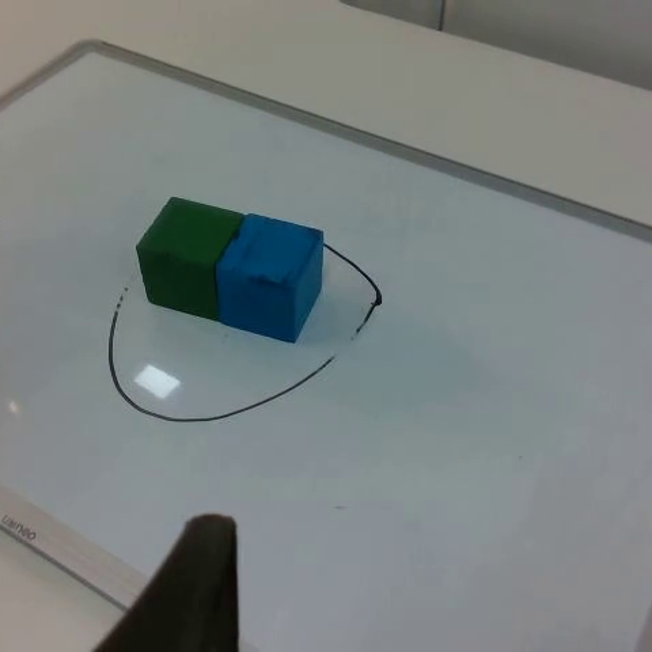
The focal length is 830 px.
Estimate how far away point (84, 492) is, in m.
0.435
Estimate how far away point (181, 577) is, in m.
0.097
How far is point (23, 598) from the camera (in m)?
0.399
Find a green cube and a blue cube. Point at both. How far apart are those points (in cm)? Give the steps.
Green cube: at (181, 250), depth: about 48.0 cm
Blue cube: at (268, 270), depth: about 46.6 cm
Gap across the image: about 5.2 cm
Depth gap = 48.0 - 46.6 = 1.4 cm
Total distance = sqrt(gap across the image^2 + depth gap^2) = sqrt(5.2^2 + 1.4^2) = 5.4 cm
